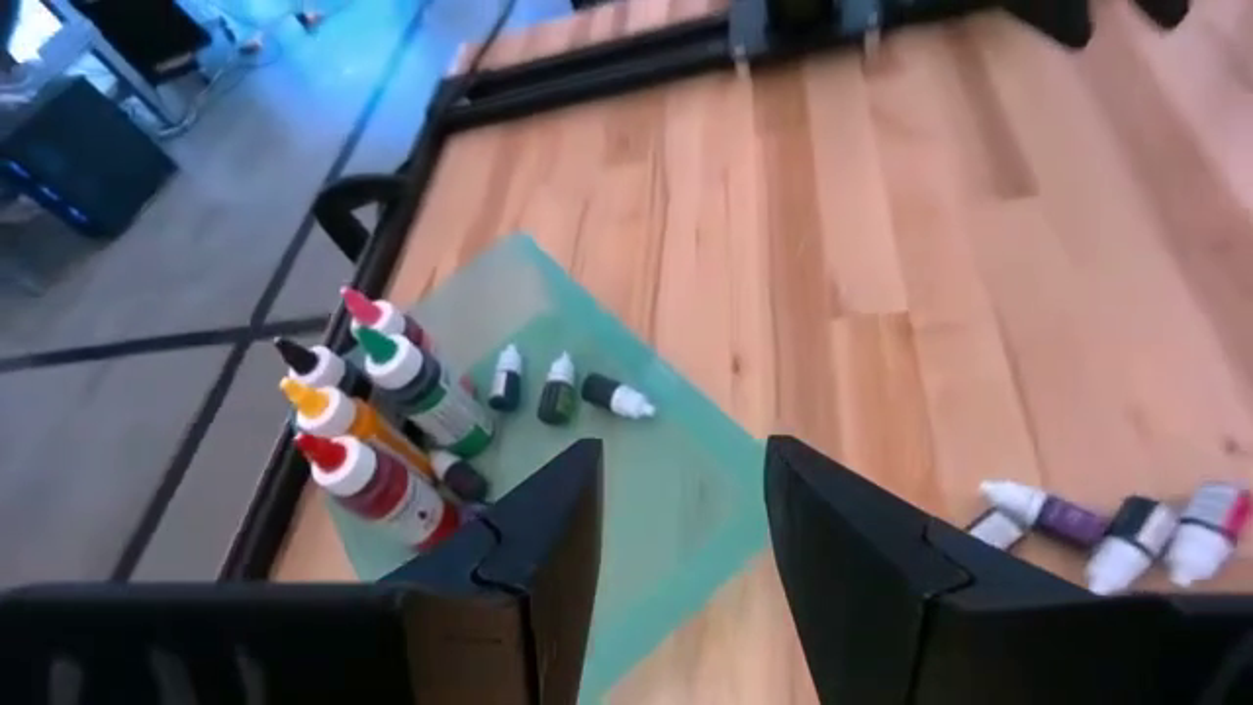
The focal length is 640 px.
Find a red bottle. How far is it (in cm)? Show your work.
Pixel: (363, 476)
Opposite edges: (357, 514), (391, 459)
Size in the image = sqrt((391 - 357)**2 + (514 - 459)**2) = 65 px
True size ~ 3.1 cm
Depth = focal length * true size / size in the image = 640 * 3.1 / 65 = 30.5 cm
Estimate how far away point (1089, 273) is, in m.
0.350
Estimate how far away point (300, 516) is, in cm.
42.1
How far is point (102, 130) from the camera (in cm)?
262.6
